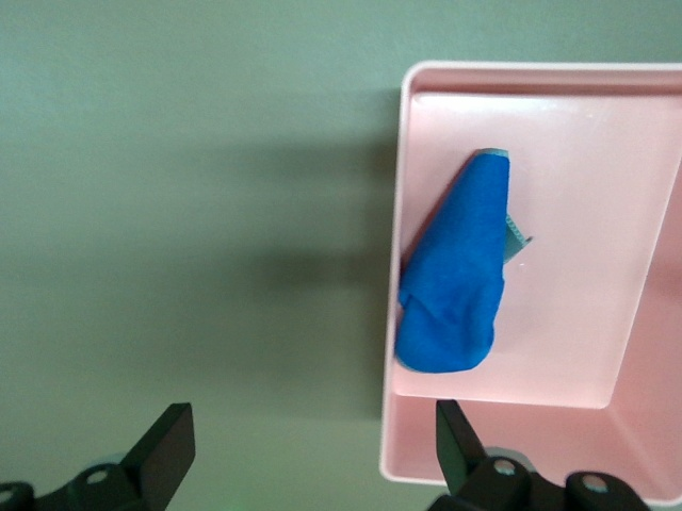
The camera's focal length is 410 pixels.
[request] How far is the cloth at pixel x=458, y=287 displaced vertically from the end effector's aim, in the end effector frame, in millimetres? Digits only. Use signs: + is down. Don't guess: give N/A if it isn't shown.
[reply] -12
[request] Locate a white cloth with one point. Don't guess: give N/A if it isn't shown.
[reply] N/A
